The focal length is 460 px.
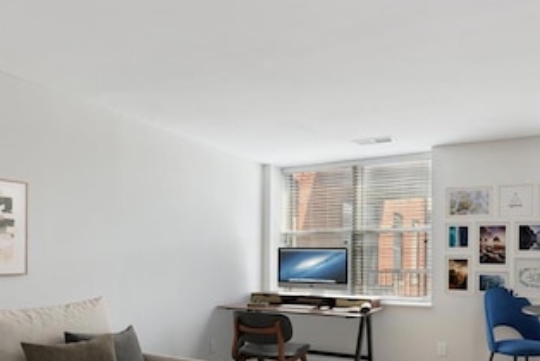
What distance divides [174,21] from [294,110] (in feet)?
4.75

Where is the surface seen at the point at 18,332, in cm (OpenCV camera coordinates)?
(-133, 83, 252)

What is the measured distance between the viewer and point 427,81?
9.62ft

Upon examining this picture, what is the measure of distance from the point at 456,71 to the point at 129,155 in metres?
2.58

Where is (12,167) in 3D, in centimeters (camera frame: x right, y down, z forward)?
(-158, -6, 309)

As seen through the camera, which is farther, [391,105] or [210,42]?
[391,105]

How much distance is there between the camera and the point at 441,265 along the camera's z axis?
4436 millimetres

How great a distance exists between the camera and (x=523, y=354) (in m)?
3.29

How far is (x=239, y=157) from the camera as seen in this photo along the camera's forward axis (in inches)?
209

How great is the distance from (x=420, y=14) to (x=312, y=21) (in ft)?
1.65

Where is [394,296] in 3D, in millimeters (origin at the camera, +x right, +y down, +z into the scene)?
(1408, 1302, 4880)

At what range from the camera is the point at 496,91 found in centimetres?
305

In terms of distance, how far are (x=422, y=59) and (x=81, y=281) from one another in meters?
2.75

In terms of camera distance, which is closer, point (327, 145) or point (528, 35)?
point (528, 35)

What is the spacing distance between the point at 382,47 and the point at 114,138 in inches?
88.7

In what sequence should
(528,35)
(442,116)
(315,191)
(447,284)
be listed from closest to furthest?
(528,35), (442,116), (447,284), (315,191)

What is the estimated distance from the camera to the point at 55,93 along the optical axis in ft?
11.2

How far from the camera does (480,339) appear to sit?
13.4ft

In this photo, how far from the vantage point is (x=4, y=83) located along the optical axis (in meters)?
3.12

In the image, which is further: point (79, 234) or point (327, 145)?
point (327, 145)

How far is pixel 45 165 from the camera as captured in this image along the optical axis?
10.7ft

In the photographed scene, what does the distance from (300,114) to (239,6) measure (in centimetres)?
161

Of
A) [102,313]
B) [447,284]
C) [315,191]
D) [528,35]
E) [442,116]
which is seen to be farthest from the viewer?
[315,191]
